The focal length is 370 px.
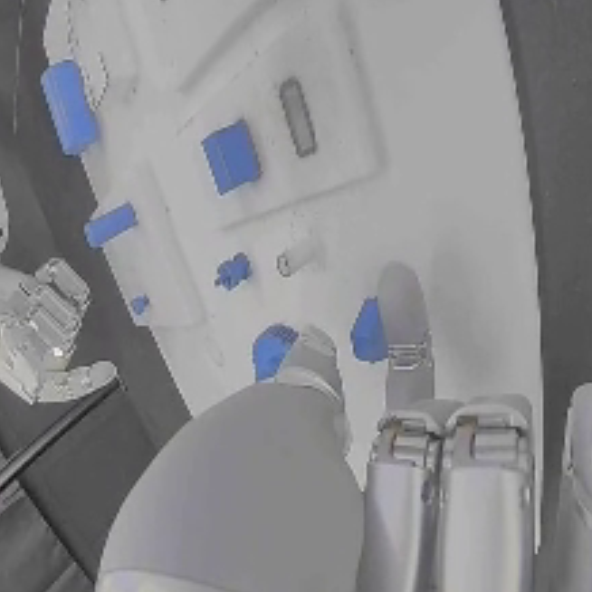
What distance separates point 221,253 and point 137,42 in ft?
0.407

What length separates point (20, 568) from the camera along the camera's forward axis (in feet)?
2.642

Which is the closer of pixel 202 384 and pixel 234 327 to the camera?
pixel 234 327

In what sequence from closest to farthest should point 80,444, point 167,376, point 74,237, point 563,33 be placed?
point 563,33, point 167,376, point 74,237, point 80,444

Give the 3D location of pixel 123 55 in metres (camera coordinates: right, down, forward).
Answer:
(-0.112, -0.126, 0.214)

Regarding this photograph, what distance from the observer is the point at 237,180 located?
0.160 metres

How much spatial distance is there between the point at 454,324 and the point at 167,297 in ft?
0.769

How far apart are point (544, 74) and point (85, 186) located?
44.7 centimetres

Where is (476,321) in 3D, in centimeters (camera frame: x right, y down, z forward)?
(6.7, 0.6, 12.7)

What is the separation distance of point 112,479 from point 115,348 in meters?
0.568

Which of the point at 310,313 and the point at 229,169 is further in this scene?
the point at 310,313

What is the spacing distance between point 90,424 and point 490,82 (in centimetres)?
115.2

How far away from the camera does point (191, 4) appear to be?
0.511 ft

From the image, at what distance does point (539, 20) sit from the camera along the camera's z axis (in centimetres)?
8.3

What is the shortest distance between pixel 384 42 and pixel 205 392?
0.320 meters

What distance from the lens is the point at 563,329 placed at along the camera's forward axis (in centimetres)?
10.7

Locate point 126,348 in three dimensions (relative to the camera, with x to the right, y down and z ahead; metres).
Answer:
(-0.271, 0.060, 0.556)

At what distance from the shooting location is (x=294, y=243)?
182 millimetres

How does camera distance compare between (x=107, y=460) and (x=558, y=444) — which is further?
(x=107, y=460)

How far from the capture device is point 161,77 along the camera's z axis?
0.678 feet

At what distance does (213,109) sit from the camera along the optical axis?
6.88 inches

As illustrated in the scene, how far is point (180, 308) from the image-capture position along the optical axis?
29.0 centimetres

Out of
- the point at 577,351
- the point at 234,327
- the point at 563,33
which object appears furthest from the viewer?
the point at 234,327
